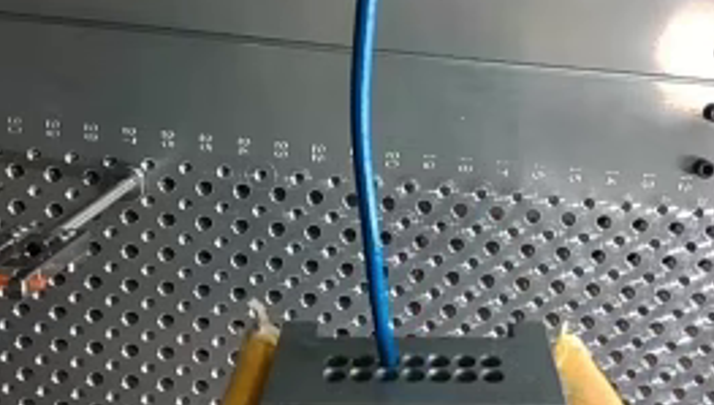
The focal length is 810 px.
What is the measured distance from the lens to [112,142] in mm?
445

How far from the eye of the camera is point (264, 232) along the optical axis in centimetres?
45.4

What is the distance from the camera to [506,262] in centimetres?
45.6

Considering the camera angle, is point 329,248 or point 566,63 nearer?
point 566,63

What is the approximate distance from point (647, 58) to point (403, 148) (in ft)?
0.44

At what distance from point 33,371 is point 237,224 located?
0.15 meters

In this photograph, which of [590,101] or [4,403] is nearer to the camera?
[590,101]

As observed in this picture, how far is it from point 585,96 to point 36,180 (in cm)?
29.6

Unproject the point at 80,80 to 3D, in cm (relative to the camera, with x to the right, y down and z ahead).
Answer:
(-14.3, -6.3, 43.8)

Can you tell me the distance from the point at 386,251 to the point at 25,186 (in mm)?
198

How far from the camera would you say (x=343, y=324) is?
466 millimetres

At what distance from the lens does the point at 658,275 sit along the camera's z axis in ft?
1.48

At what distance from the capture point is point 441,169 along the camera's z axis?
441mm

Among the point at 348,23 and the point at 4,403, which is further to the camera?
the point at 4,403

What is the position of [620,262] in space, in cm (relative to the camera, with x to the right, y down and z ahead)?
(14.8, 3.3, 45.0)

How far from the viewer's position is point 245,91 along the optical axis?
0.43 m

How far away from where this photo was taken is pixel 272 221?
0.45m
